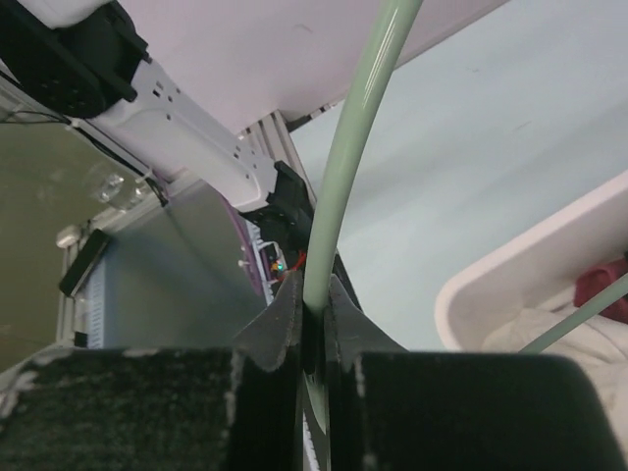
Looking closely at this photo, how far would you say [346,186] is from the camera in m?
0.092

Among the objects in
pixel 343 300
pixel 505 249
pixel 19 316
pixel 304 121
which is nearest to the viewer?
pixel 343 300

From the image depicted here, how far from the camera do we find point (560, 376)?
0.114 feet

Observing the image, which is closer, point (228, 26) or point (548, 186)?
point (548, 186)

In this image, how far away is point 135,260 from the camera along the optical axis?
785mm

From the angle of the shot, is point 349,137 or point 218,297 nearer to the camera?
point 349,137

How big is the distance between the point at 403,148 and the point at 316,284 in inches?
21.77

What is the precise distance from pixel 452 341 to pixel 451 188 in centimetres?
30.7

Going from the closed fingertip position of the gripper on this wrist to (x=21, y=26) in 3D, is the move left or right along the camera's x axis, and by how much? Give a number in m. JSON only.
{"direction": "left", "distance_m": 0.208}

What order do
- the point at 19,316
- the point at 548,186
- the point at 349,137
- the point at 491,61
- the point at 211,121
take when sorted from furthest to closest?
the point at 19,316 → the point at 491,61 → the point at 548,186 → the point at 211,121 → the point at 349,137

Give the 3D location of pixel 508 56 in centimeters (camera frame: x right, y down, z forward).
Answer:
(30.8, -29.4, 61.4)

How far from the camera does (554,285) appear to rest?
393 millimetres

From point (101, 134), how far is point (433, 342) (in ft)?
2.219

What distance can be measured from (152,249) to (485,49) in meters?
0.720

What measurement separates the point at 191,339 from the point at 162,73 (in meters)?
0.420

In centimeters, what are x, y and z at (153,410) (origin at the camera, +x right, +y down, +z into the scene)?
(-1.4, 1.4, 3.2)

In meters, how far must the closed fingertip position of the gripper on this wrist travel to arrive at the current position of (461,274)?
0.209

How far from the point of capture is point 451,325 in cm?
31.0

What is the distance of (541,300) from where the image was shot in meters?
0.409

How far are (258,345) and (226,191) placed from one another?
0.403 m

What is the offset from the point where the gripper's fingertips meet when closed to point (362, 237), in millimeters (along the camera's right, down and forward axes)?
(67, -17, 428)

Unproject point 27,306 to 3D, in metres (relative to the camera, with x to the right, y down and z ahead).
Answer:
(-0.720, 0.170, 0.940)

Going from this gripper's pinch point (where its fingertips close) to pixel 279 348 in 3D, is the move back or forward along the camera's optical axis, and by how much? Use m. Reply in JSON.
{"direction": "back", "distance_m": 0.070}

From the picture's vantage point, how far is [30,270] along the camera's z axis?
935 millimetres

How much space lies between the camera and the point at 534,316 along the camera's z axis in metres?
0.410

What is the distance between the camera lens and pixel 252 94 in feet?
2.476

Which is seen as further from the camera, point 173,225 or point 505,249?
point 173,225
